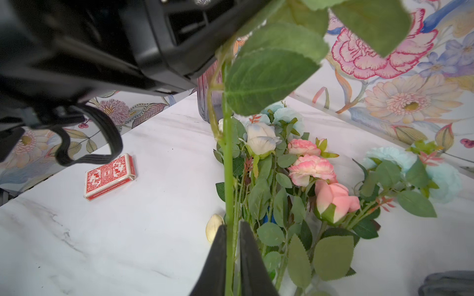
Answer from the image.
Q1. To group a napkin with the bloom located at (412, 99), which side of the photo, left or right, should it be placed on?
A1. right

Q2. With image rows numbered from the top starting at zero, is the row number of the pink rose located at (308, 165) larger than that of the bloom?
A2. yes

Q3. Taking max over x of the image's centre point and the bloom, which would be picked, the object or the centre?
A3. the object

